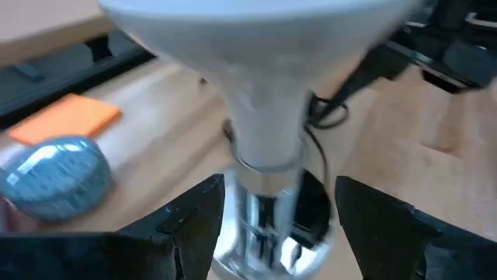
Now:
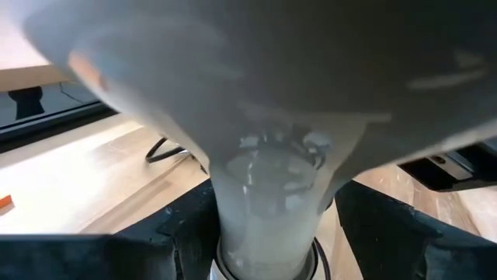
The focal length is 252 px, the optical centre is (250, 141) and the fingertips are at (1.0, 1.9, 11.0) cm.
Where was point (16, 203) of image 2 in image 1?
[125, 114]
